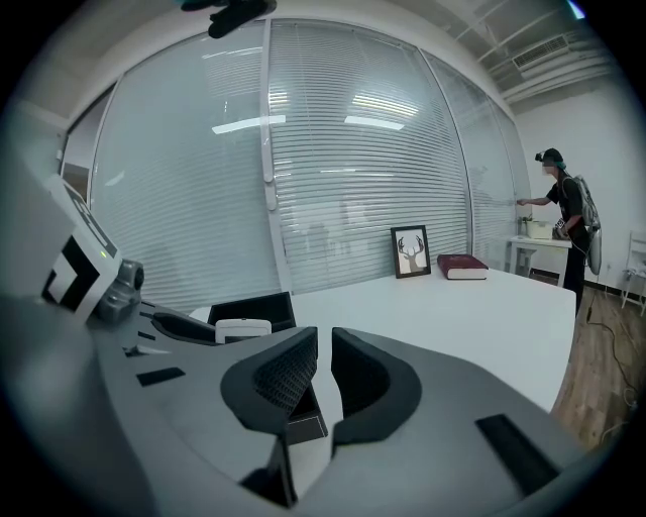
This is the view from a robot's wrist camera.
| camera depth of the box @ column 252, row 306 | 0.234 meters |
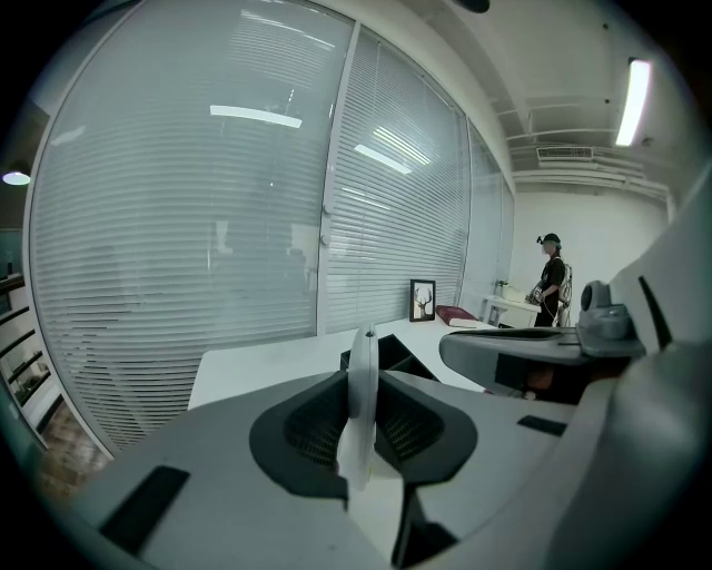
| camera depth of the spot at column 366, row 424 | 0.088 meters |
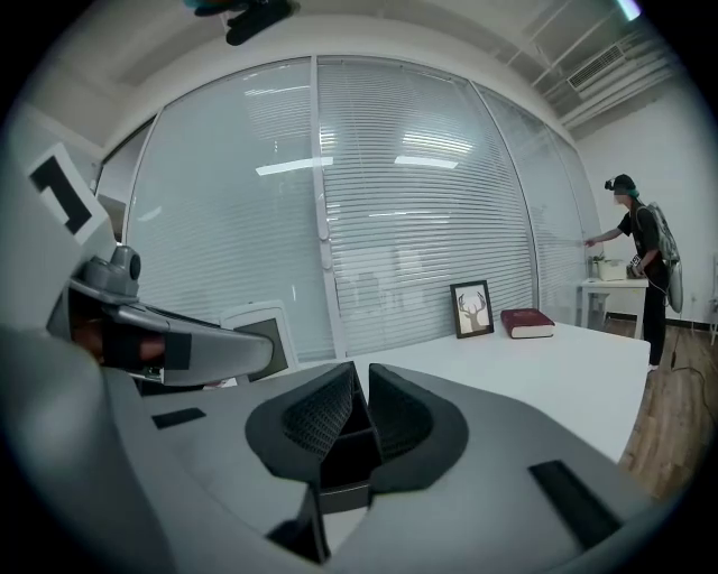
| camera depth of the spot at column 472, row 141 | 0.646 meters |
